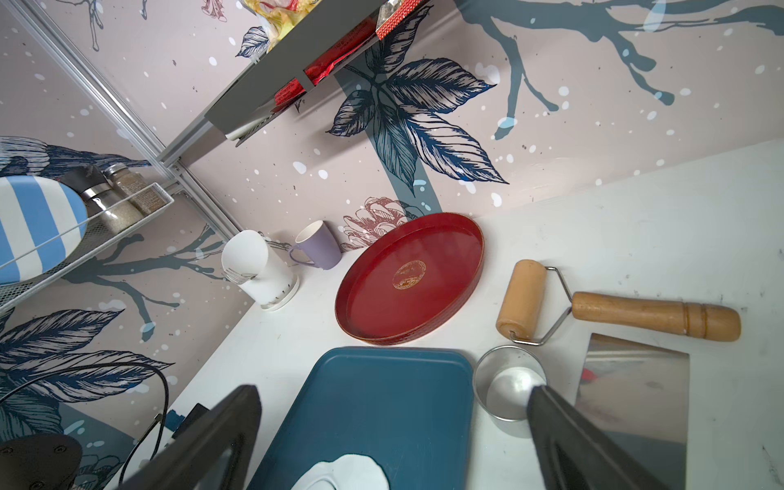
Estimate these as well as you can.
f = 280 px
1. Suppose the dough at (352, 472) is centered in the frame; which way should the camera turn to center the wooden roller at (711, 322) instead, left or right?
right
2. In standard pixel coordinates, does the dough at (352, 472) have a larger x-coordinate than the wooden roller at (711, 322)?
no
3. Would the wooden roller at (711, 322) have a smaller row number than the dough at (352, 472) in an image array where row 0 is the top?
yes
